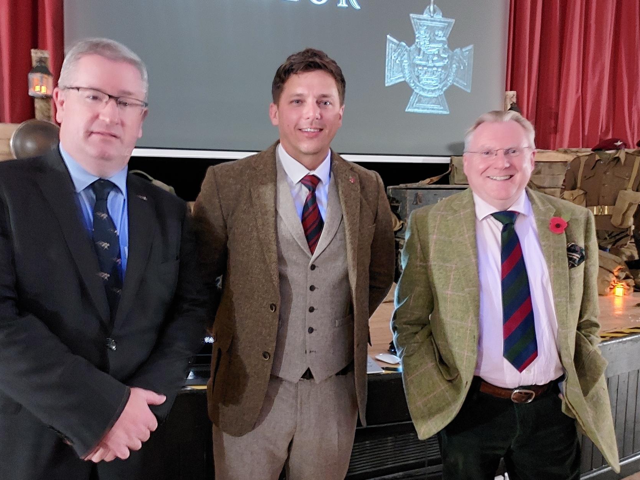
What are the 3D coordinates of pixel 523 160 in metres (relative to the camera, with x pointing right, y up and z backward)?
(0.57, 0.22, -1.34)

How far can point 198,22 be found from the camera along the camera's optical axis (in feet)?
10.9

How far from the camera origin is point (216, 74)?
3.44 metres

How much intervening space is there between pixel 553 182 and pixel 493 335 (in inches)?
151

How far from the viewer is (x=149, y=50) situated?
10.5 feet

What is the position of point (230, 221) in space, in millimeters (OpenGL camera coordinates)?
(-245, 51, -1297)

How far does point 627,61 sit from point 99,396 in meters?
6.10

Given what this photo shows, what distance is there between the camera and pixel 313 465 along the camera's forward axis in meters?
1.32

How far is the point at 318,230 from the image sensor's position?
1302mm

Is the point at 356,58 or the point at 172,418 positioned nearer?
the point at 172,418

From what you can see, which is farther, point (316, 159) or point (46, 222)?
point (316, 159)

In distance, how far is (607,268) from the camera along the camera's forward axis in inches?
145

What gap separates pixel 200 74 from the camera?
11.1ft

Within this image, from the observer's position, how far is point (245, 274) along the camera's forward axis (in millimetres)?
1273

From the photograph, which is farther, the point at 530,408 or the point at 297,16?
the point at 297,16

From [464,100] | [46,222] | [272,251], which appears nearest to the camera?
[46,222]

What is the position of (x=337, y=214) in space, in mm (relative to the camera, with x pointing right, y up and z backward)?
(49, 70, -1321)

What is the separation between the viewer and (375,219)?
1451 mm

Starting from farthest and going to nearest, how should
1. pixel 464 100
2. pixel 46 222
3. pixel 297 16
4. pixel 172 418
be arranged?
1. pixel 464 100
2. pixel 297 16
3. pixel 172 418
4. pixel 46 222

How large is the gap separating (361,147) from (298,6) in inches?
47.4

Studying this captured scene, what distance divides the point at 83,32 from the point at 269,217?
2.59m

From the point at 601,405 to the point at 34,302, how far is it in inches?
57.4

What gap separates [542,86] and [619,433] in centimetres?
361
